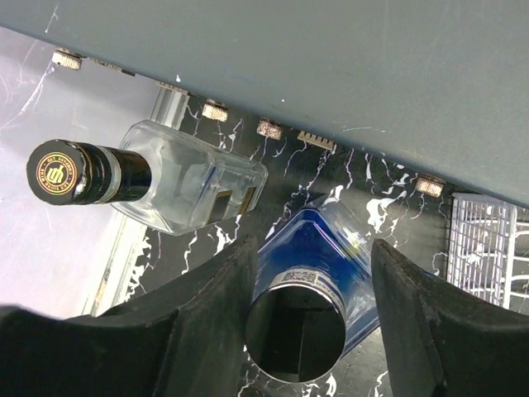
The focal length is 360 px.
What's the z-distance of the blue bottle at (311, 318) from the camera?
Its depth is about 12.0 cm.

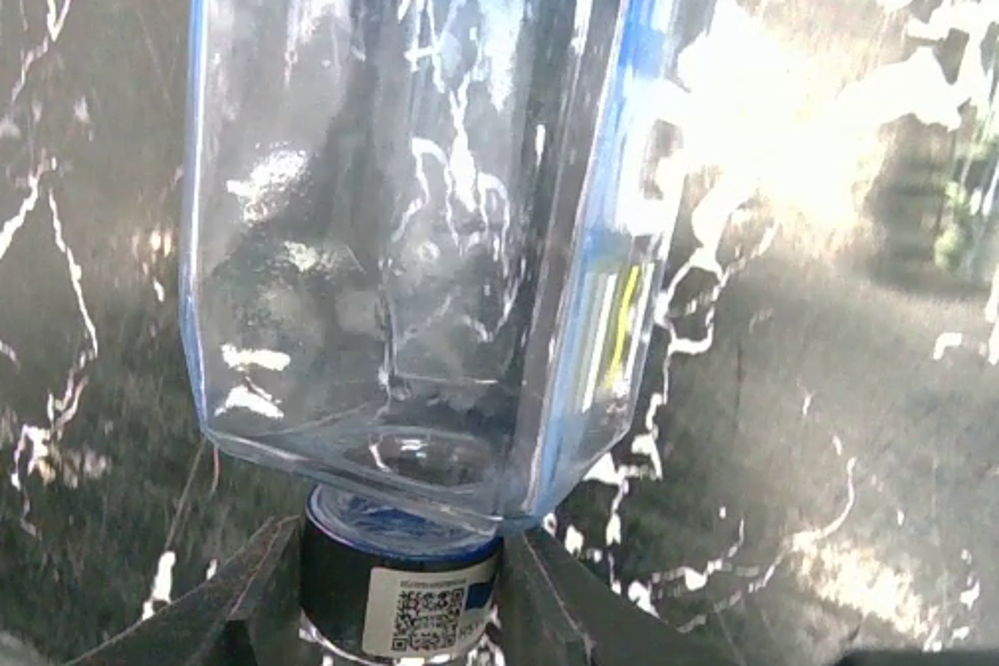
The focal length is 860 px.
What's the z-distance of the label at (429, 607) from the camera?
Its depth is about 13.1 cm.

